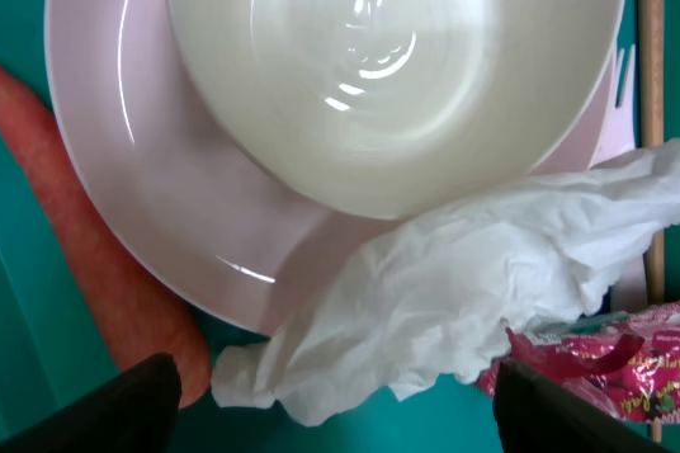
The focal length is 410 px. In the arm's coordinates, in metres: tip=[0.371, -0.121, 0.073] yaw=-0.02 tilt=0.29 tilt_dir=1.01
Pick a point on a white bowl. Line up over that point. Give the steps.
White bowl: at (397, 102)
Spot straight below the gripper: (325, 341)
Error right in the picture ≈ 0.034 m
Error up in the picture ≈ 0.068 m
Picture right, in the arm's axes = (cos(yaw), sin(yaw)) = (cos(-0.02), sin(-0.02)) = (1.000, -0.020)
Picture up, in the arm's axes = (-sin(yaw), cos(yaw)) = (0.020, 1.000)
Move = error right * picture right + error up * picture up = 0.034 * (1.000, -0.020) + 0.068 * (0.020, 1.000) = (0.035, 0.067) m
New position = tip + move = (0.371, -0.121) + (0.035, 0.067) = (0.406, -0.054) m
Distance to move = sqrt(0.035^2 + 0.067^2) = 0.076 m
Lined up to begin with (within 0.02 m)? 0.076 >= 0.02, so no
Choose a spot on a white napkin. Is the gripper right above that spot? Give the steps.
White napkin: at (510, 259)
Spot straight below the gripper: (325, 341)
Error right in the picture ≈ 0.051 m
Error up in the picture ≈ 0.022 m
Picture right, in the arm's axes = (cos(yaw), sin(yaw)) = (cos(-0.02), sin(-0.02)) = (1.000, -0.020)
Picture up, in the arm's axes = (-sin(yaw), cos(yaw)) = (0.020, 1.000)
Move = error right * picture right + error up * picture up = 0.051 * (1.000, -0.020) + 0.022 * (0.020, 1.000) = (0.051, 0.021) m
New position = tip + move = (0.371, -0.121) + (0.051, 0.021) = (0.422, -0.100) m
Distance to move = sqrt(0.051^2 + 0.021^2) = 0.055 m
Lined up (within 0.02 m)? 0.055 >= 0.02, so no
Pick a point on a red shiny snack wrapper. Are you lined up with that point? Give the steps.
Red shiny snack wrapper: at (651, 362)
Spot straight below the gripper: (325, 341)
Error right in the picture ≈ 0.148 m
Error up in the picture ≈ -0.039 m
Picture right, in the arm's axes = (cos(yaw), sin(yaw)) = (cos(-0.02), sin(-0.02)) = (1.000, -0.020)
Picture up, in the arm's axes = (-sin(yaw), cos(yaw)) = (0.020, 1.000)
Move = error right * picture right + error up * picture up = 0.148 * (1.000, -0.020) + (-0.039) * (0.020, 1.000) = (0.147, -0.042) m
New position = tip + move = (0.371, -0.121) + (0.147, -0.042) = (0.518, -0.163) m
Distance to move = sqrt(0.147^2 + (-0.042)^2) = 0.153 m
Lined up (within 0.02 m)? 0.153 >= 0.02, so no
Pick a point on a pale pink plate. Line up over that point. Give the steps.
Pale pink plate: at (242, 245)
Spot straight below the gripper: (325, 341)
Error right in the picture ≈ -0.024 m
Error up in the picture ≈ 0.015 m
Picture right, in the arm's axes = (cos(yaw), sin(yaw)) = (cos(-0.02), sin(-0.02)) = (1.000, -0.020)
Picture up, in the arm's axes = (-sin(yaw), cos(yaw)) = (0.020, 1.000)
Move = error right * picture right + error up * picture up = -0.024 * (1.000, -0.020) + 0.015 * (0.020, 1.000) = (-0.024, 0.015) m
New position = tip + move = (0.371, -0.121) + (-0.024, 0.015) = (0.347, -0.106) m
Distance to move = sqrt((-0.024)^2 + 0.015^2) = 0.028 m
Lined up to begin with (within 0.02 m)? 0.028 >= 0.02, so no
